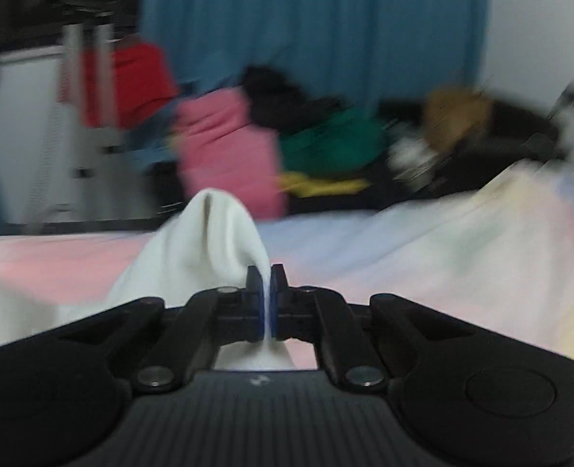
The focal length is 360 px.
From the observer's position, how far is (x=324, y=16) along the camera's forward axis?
143.7 centimetres

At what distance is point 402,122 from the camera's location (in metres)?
1.61

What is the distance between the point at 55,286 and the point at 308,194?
73.9cm

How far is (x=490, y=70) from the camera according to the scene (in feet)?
5.47

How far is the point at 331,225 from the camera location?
46.8 cm

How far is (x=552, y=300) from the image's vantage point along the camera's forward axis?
36.0 cm

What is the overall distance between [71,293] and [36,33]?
1595mm

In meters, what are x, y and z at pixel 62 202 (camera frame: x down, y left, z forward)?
(-0.128, 1.106, 1.514)

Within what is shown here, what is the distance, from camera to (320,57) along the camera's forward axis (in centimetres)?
153.0

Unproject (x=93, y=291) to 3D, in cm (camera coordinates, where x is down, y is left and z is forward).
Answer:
(6.5, 19.6, 32.4)

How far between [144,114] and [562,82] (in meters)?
1.85

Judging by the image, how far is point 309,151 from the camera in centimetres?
105.6

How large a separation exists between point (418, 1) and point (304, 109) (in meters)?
1.03

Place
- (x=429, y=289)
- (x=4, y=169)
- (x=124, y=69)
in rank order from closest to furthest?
(x=429, y=289) < (x=124, y=69) < (x=4, y=169)

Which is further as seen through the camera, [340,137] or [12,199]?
[12,199]

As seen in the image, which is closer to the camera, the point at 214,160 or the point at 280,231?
the point at 280,231

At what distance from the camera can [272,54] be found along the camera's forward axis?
1.47m

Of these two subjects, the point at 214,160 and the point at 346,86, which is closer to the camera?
the point at 214,160

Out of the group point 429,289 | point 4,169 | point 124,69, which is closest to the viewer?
point 429,289

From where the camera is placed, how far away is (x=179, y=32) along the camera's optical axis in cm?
132.3

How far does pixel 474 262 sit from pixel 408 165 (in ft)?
2.75

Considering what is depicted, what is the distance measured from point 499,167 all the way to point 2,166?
2.13 metres

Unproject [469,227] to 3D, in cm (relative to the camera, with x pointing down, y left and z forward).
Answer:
(-0.2, -27.2, 48.6)
